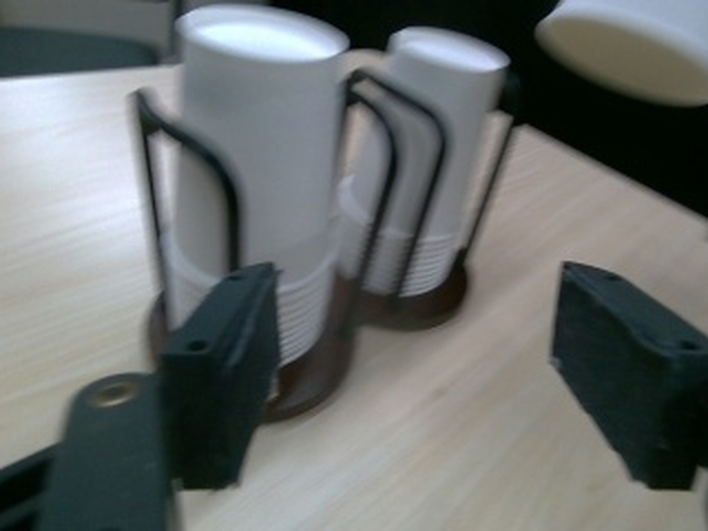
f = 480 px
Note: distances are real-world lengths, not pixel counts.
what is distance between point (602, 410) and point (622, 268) 338mm
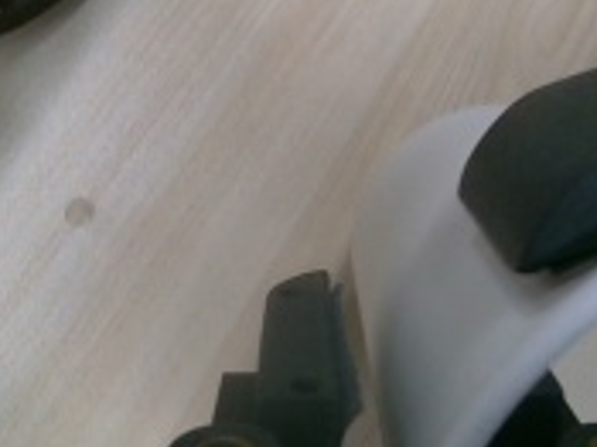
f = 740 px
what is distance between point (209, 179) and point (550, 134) 113mm
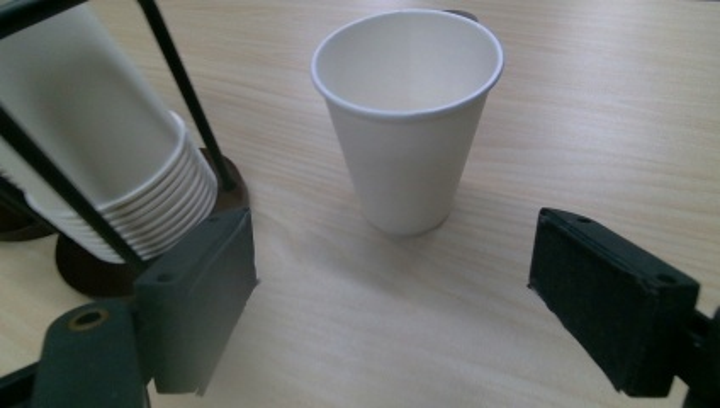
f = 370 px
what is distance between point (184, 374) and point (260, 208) 159mm
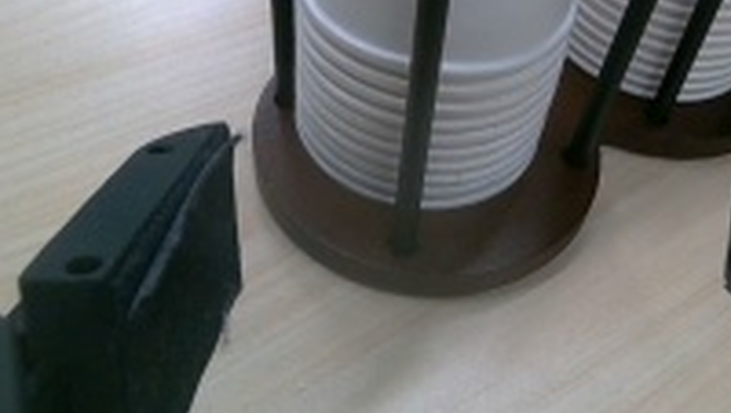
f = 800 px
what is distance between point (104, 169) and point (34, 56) 59mm
